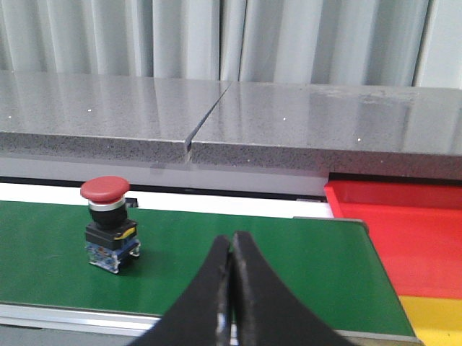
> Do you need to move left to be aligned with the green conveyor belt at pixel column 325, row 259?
No.
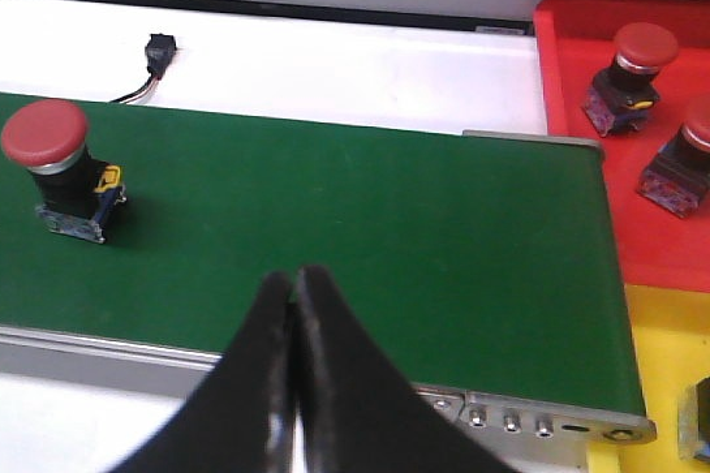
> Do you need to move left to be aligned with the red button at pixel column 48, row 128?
Yes.
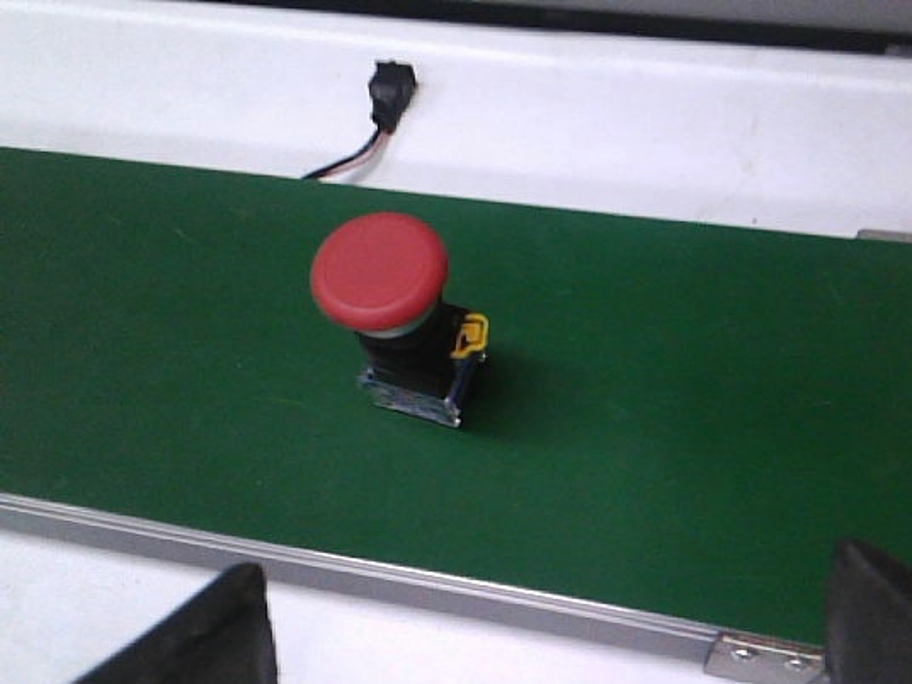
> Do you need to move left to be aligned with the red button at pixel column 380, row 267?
Yes.
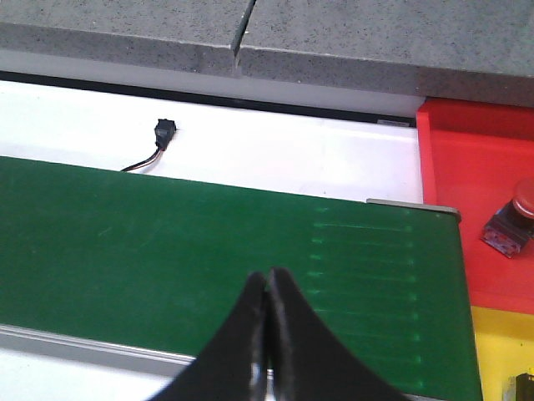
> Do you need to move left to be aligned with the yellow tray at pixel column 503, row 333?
No.
